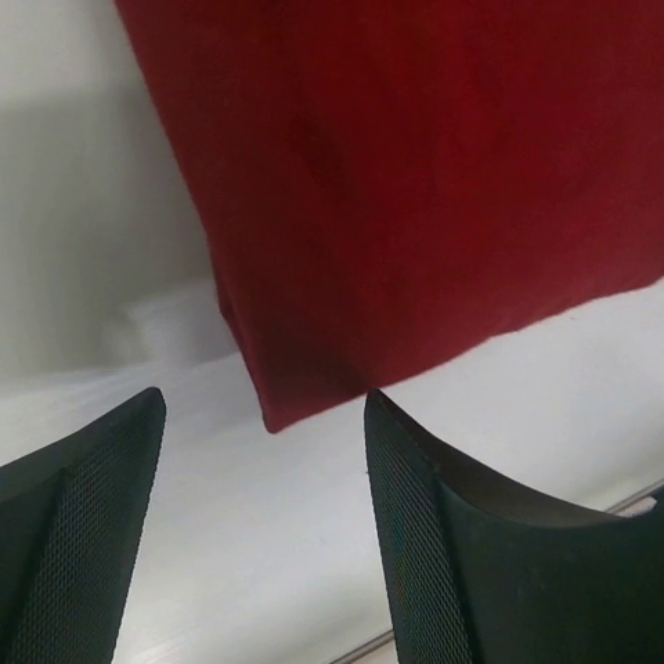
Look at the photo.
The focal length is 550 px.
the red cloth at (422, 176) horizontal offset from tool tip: 4 cm to the right
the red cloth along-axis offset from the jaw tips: 4 cm
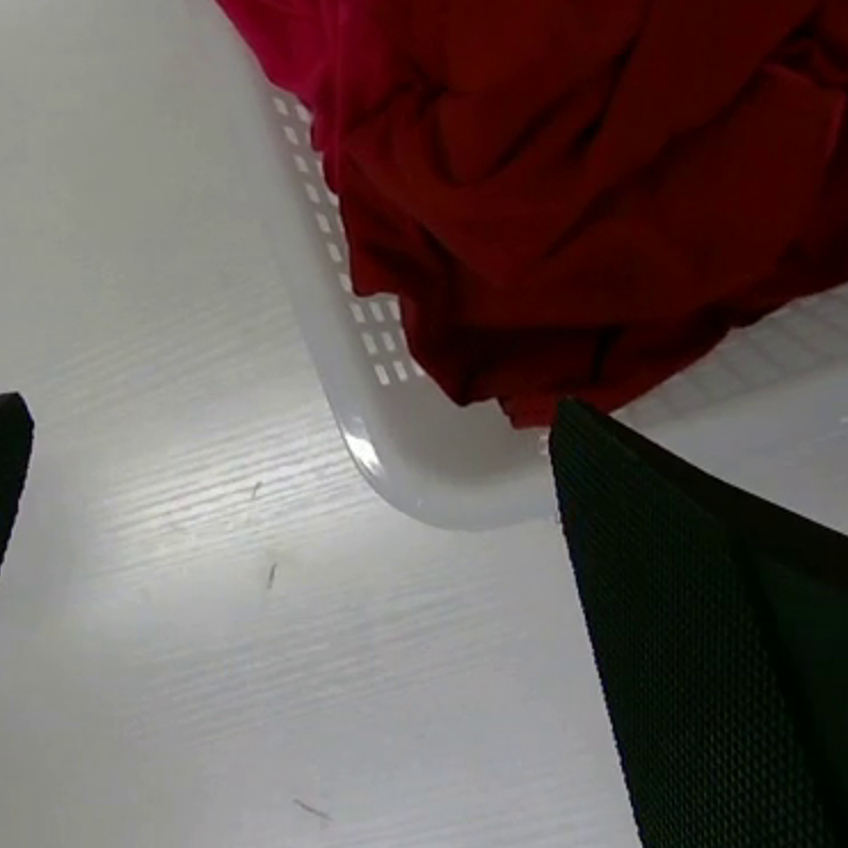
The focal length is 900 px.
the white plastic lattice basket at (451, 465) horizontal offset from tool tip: 4 cm to the right
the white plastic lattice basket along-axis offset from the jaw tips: 5 cm
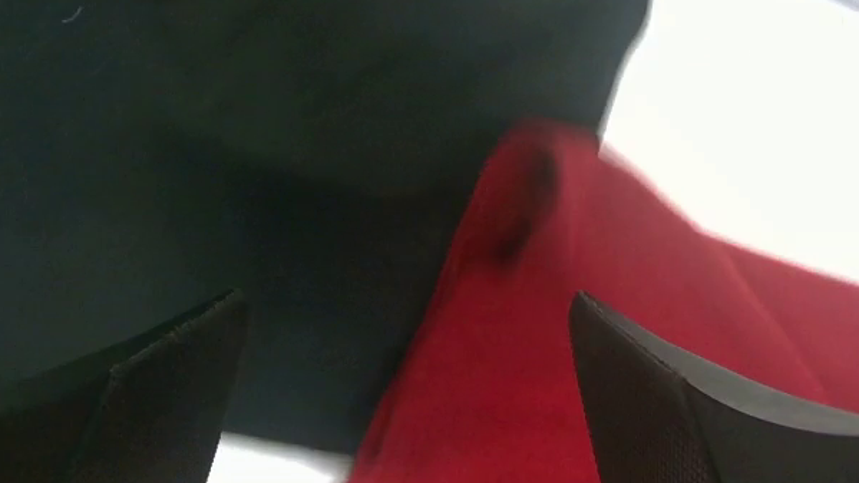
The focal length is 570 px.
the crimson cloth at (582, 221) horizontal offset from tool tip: 6 cm to the right
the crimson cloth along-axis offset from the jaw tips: 6 cm
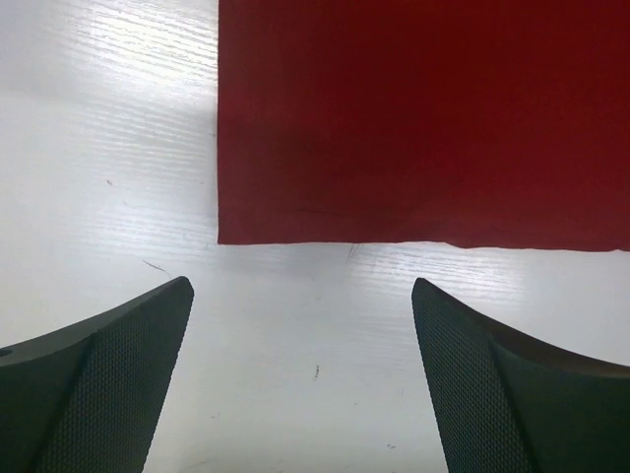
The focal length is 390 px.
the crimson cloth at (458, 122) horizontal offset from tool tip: 9 cm to the right
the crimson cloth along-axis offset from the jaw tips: 12 cm
